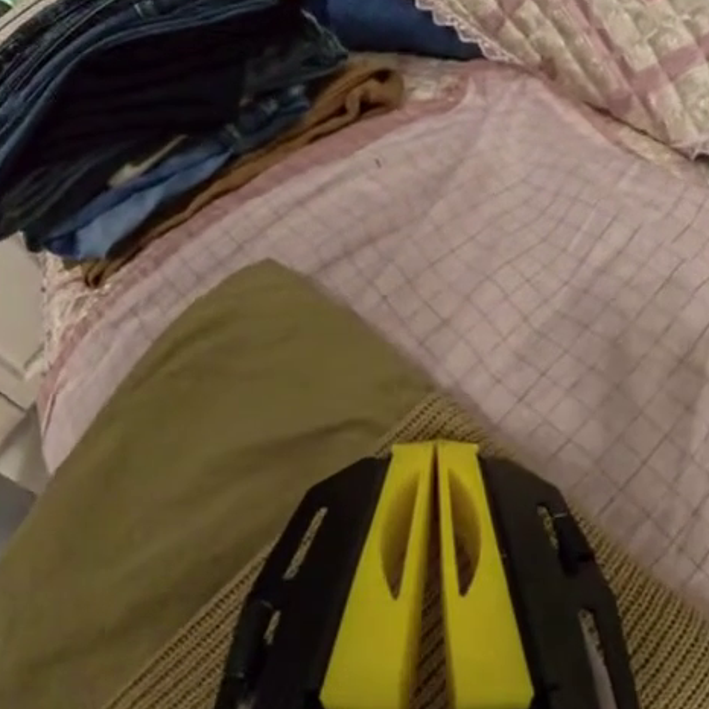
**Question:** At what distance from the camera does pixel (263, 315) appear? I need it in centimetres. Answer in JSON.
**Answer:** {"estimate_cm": 22.4}

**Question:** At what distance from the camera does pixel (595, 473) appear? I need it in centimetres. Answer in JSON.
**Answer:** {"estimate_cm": 15.5}

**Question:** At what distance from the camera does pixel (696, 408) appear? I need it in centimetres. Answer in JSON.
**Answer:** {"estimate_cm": 15.4}

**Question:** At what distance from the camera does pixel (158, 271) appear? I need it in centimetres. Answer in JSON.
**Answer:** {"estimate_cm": 33.1}

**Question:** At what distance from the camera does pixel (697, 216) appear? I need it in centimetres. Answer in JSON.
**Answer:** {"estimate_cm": 21.6}

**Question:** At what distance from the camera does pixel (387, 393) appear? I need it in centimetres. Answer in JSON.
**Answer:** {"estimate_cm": 18.1}

